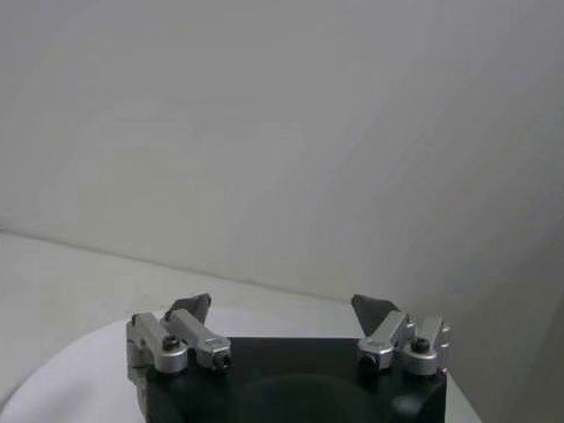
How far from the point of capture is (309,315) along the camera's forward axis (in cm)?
51.7

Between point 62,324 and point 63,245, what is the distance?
0.225 metres

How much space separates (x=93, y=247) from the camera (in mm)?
568

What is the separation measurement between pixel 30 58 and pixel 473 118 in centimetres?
62.6

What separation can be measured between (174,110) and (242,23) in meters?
0.151

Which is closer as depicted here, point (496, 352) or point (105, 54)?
point (105, 54)

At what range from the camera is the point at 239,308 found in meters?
0.486

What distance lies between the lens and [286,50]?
504 millimetres

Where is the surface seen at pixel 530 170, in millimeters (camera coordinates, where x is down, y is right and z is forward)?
(-56, 340, 528)

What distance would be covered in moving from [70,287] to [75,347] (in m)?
0.166

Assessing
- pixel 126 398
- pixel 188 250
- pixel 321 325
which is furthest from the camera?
pixel 188 250

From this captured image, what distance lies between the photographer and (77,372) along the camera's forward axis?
29.3 cm

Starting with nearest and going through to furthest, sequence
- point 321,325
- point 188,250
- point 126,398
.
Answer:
point 126,398 → point 321,325 → point 188,250

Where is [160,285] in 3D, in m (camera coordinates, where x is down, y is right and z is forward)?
(0.101, -0.167, 0.507)

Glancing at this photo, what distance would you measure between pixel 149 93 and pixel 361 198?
0.335 m

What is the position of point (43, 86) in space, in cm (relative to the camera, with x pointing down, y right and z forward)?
(-18.1, -34.7, 52.7)

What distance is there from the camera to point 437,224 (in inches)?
21.56

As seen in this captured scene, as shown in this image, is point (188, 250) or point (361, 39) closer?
point (361, 39)

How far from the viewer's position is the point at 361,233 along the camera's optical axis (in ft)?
1.815

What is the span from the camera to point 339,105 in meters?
0.516

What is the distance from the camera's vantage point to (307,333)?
469 millimetres

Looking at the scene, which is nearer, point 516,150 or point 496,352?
point 516,150

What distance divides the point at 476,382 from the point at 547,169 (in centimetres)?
33.9
